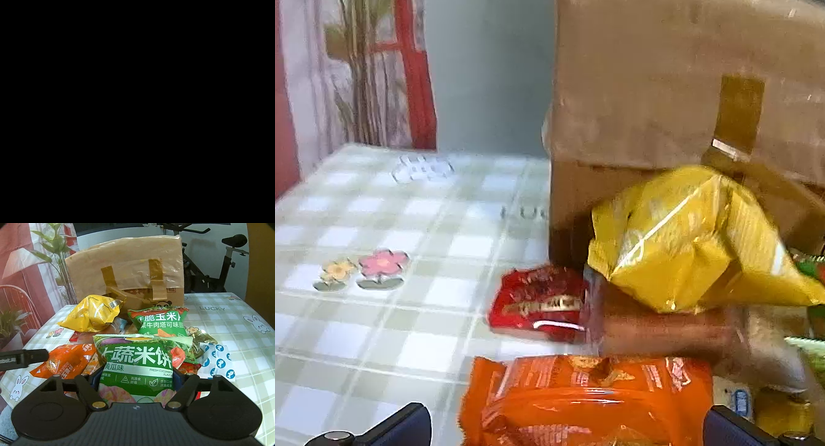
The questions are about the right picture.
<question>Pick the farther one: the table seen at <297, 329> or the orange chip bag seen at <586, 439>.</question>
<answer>the table</answer>
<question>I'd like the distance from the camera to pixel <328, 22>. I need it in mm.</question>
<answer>536 mm</answer>
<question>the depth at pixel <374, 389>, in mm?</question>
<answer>250 mm</answer>
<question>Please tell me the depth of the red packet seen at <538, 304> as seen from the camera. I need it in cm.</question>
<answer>30.3 cm</answer>
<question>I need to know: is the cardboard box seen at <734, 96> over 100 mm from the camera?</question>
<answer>yes</answer>
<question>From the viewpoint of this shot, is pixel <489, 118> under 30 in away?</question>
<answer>no</answer>
